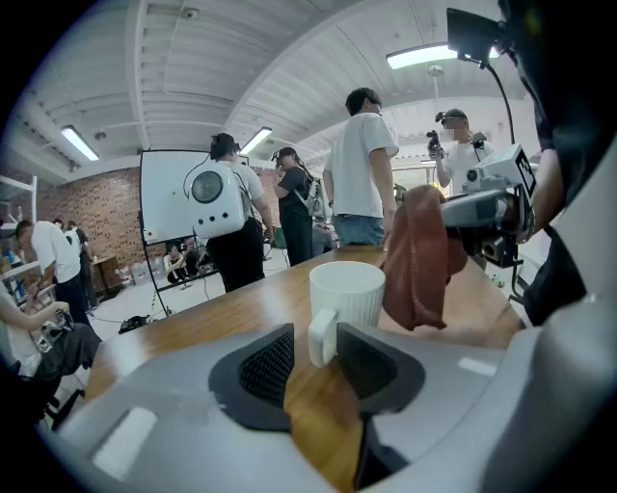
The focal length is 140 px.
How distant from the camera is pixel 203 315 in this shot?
234 mm

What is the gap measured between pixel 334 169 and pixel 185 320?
0.912m

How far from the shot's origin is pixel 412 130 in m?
2.186

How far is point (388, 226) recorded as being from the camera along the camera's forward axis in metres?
0.583

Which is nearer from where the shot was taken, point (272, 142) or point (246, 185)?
point (246, 185)

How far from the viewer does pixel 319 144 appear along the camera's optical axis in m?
3.032

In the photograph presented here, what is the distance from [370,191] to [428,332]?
26.22 inches

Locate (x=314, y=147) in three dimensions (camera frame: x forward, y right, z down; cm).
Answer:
(314.4, 7.7, -249.8)

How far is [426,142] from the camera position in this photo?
7.518ft

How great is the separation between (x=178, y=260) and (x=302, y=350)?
268.5 cm

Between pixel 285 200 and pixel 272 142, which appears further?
pixel 272 142

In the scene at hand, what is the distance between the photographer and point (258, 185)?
96.5 centimetres

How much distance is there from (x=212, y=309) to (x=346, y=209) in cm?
71.8

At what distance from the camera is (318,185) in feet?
4.519

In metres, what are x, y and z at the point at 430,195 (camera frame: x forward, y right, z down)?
(0.115, 0.116, -0.053)

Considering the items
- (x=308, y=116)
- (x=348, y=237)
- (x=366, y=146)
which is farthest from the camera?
(x=308, y=116)

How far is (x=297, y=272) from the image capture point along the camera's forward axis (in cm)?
44.0

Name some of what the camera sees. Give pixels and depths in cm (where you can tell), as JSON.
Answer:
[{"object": "whiteboard", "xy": [184, 207], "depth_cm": 106.1}, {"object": "mug", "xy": [347, 294]}, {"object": "handle", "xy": [322, 337]}]
